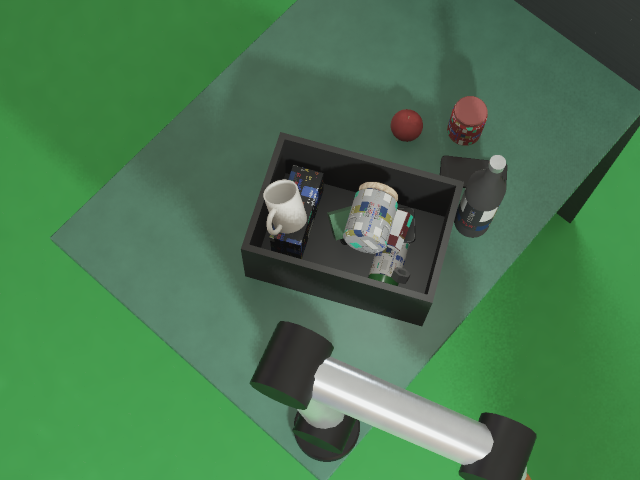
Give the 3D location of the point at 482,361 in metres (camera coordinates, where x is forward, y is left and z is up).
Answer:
(2.802, -0.455, -0.340)

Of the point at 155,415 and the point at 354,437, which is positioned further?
the point at 155,415

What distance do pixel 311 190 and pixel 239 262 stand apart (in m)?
0.216

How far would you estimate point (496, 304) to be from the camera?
2.860 metres

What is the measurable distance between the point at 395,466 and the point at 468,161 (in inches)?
37.33

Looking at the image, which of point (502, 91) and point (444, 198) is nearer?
point (444, 198)

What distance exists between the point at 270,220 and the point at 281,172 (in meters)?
0.198

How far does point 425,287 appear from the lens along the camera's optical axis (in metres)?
2.077

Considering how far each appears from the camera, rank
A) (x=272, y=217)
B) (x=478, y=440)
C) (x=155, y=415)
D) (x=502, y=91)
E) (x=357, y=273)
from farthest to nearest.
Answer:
(x=155, y=415) → (x=502, y=91) → (x=357, y=273) → (x=272, y=217) → (x=478, y=440)

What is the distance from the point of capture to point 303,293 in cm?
207.1

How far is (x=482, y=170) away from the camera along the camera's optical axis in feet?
6.352

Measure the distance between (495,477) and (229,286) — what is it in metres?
0.725

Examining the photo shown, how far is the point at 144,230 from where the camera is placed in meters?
2.112

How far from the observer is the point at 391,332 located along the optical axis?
6.713ft

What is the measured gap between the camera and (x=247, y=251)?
1.924 m

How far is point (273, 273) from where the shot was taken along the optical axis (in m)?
2.007

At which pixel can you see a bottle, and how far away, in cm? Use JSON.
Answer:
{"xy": [481, 199], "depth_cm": 193.9}

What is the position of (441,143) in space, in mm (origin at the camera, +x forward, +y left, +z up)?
(2195, -266, 211)
